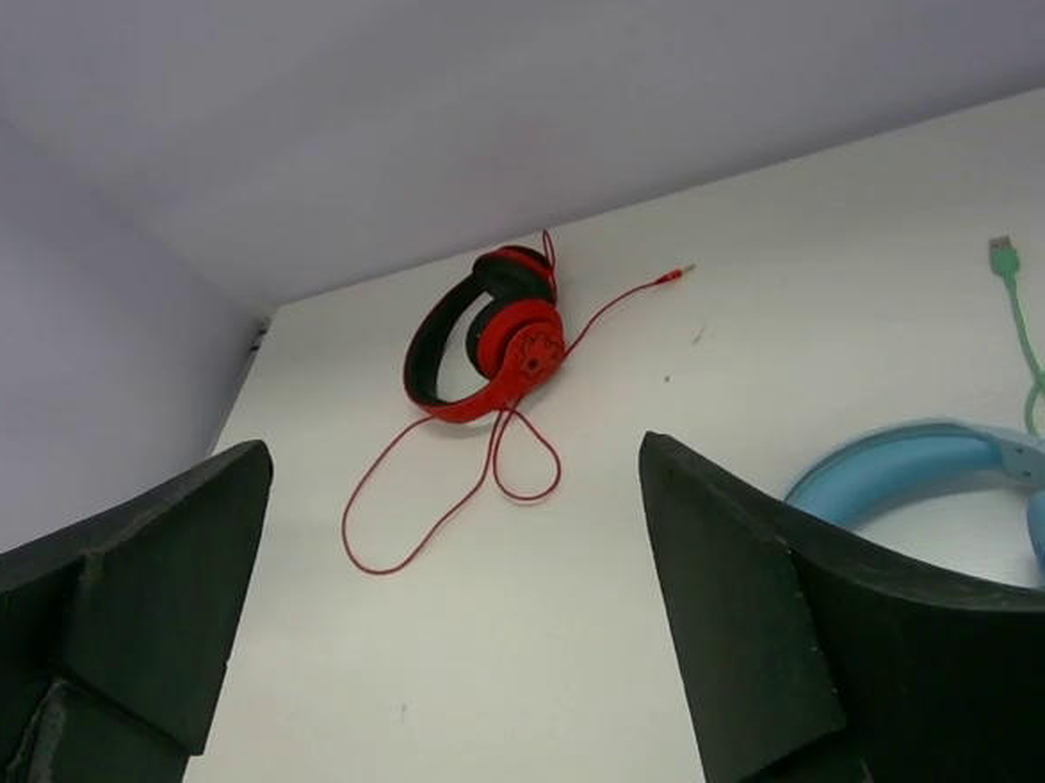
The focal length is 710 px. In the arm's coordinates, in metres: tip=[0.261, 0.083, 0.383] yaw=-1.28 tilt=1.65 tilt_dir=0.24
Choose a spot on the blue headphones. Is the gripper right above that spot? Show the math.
Blue headphones: at (921, 465)
Spot straight below the gripper: below the image
Error right in the image: about 0.107 m
Error up in the image: about 0.154 m
Image right, in the arm's axes = (cos(yaw), sin(yaw)) = (cos(-1.28), sin(-1.28)) = (0.287, -0.958)
Image up, in the arm's axes = (-sin(yaw), cos(yaw)) = (0.958, 0.287)
Move = error right * image right + error up * image up = 0.107 * (0.287, -0.958) + 0.154 * (0.958, 0.287) = (0.178, -0.058) m
Target = tip + move = (0.261, 0.083) + (0.178, -0.058) = (0.439, 0.025) m
Distance to move = sqrt(0.178^2 + (-0.058)^2) = 0.187 m
Lined up (within 0.02 m)? 0.187 >= 0.02, so no
